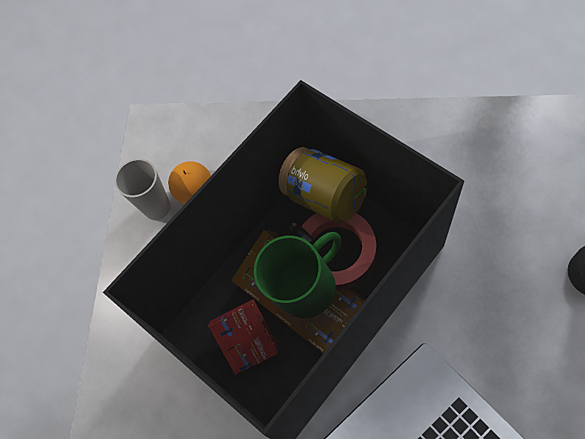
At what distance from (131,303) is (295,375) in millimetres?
260

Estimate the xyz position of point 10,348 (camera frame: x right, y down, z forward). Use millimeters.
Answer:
(-754, 345, 1671)

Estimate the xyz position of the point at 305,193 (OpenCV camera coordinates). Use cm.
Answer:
(1.7, -3.5, 84.8)

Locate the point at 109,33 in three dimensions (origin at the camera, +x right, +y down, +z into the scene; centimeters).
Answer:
(-61.1, -62.1, 208.3)

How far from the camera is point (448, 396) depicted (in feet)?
2.83

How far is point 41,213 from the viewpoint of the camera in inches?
72.04

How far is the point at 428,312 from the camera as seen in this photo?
36.41 inches

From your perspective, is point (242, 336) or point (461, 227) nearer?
point (242, 336)

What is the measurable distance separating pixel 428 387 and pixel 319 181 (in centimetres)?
32.5

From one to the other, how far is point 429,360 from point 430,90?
1.16 metres

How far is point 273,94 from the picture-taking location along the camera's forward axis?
1913 millimetres

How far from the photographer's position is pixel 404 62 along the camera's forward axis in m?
1.91

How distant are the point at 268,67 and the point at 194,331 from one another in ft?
3.93

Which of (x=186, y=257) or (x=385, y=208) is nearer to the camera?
(x=186, y=257)

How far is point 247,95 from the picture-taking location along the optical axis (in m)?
1.92

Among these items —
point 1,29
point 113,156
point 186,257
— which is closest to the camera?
point 186,257

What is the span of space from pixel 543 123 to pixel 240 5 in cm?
131.5

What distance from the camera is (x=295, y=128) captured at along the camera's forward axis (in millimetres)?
914

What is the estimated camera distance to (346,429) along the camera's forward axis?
859 millimetres

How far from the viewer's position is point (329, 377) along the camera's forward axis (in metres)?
0.80

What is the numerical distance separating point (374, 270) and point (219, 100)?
1.12 meters

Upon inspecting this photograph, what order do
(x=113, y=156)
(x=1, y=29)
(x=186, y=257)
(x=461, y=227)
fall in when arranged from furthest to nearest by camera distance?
(x=1, y=29) > (x=113, y=156) > (x=461, y=227) > (x=186, y=257)

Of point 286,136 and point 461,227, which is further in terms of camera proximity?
point 461,227
